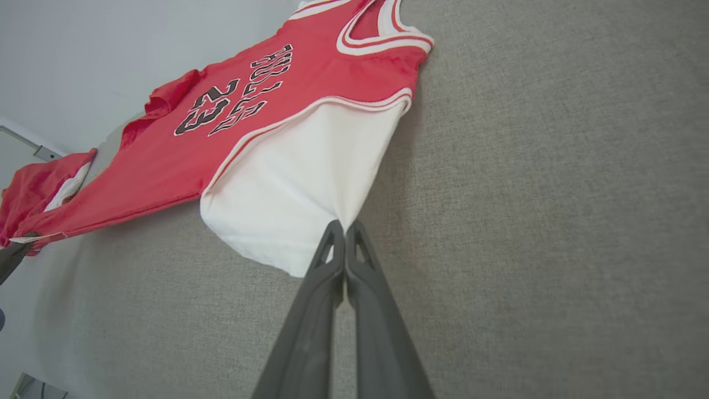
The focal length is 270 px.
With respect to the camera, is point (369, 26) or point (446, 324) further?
point (369, 26)

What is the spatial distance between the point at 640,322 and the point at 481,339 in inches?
2.18

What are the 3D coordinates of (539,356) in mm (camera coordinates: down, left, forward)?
(61, -72, 102)

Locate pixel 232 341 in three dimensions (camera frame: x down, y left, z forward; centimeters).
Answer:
(9.0, 7.5, 16.9)

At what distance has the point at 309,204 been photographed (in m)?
0.139

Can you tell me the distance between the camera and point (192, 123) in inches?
11.98

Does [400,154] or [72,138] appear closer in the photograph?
[400,154]

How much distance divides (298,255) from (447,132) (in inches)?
4.27

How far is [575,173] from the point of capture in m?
0.121

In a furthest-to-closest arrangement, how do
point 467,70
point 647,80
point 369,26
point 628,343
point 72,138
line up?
point 72,138, point 369,26, point 467,70, point 647,80, point 628,343

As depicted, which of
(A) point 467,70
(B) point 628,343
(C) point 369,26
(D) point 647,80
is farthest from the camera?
(C) point 369,26

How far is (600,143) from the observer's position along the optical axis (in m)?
0.121

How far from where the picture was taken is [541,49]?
15.8cm

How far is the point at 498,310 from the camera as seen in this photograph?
4.45 inches

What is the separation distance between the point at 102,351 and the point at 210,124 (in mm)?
229

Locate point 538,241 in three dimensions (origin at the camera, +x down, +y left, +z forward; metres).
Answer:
(0.019, -0.081, 0.117)

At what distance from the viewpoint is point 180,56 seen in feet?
1.996

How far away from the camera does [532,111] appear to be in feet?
0.466

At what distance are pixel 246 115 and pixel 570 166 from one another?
0.790 ft

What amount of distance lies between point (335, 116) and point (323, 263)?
10.5 centimetres

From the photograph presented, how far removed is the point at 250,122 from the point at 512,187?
203 mm

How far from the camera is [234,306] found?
175 mm

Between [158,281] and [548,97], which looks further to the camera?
[158,281]
